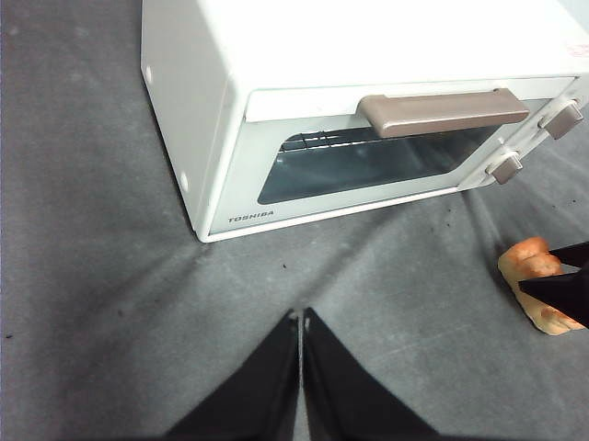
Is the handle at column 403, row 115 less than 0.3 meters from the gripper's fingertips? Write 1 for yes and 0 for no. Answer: 1
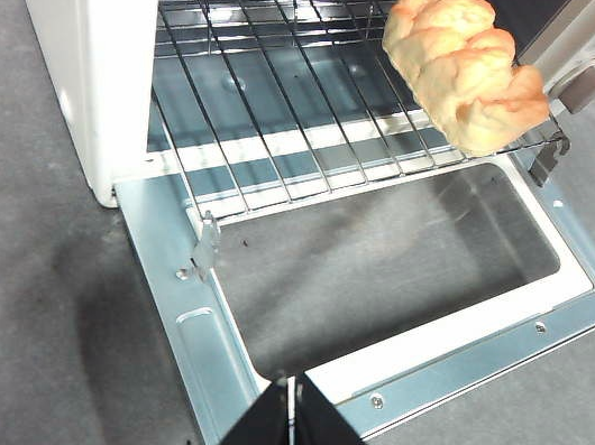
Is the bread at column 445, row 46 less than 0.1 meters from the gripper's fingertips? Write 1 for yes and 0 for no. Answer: 0
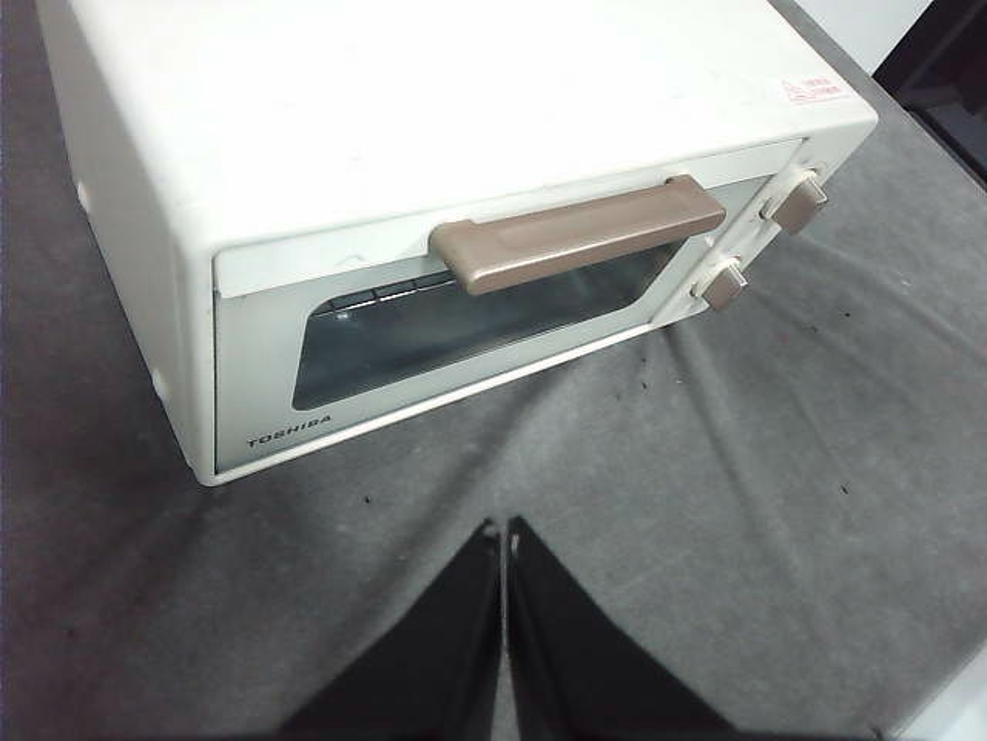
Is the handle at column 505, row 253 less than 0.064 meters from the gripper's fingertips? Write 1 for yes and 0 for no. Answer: 0
